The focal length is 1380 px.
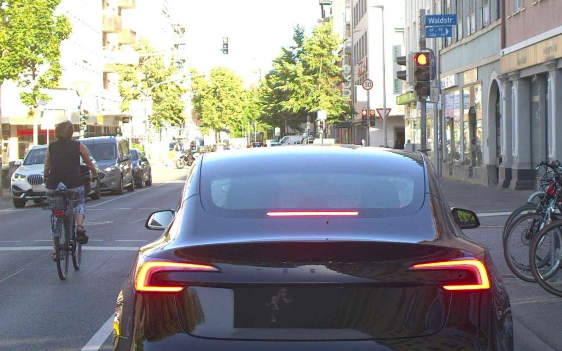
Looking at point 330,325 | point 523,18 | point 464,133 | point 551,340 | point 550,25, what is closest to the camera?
point 330,325

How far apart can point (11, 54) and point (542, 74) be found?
80.9 ft

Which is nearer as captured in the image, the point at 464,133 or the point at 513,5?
the point at 513,5

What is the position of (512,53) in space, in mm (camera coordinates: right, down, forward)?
(6657, -3481, 39349)

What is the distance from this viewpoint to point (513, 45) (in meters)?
40.4

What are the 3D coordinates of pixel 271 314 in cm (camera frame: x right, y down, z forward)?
(-4, 58, 577)

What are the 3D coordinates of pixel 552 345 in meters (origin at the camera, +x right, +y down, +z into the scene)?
(2.01, 1.25, 10.16)

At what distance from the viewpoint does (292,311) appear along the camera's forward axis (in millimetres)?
5749

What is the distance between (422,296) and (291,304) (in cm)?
55

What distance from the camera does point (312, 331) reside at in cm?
569

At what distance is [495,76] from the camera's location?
43.7m

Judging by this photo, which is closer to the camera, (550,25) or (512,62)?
(550,25)

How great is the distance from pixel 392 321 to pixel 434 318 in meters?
0.19

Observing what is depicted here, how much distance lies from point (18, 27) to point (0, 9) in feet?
3.02

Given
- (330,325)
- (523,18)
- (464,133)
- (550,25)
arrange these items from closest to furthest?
1. (330,325)
2. (550,25)
3. (523,18)
4. (464,133)

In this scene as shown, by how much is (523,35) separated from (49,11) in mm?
22150

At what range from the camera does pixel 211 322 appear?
586 cm

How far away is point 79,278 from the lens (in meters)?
15.0

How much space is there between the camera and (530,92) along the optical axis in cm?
3711

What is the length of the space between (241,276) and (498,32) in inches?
1496

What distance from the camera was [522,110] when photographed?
127 ft

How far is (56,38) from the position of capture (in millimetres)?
52140

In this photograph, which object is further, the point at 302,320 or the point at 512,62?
the point at 512,62
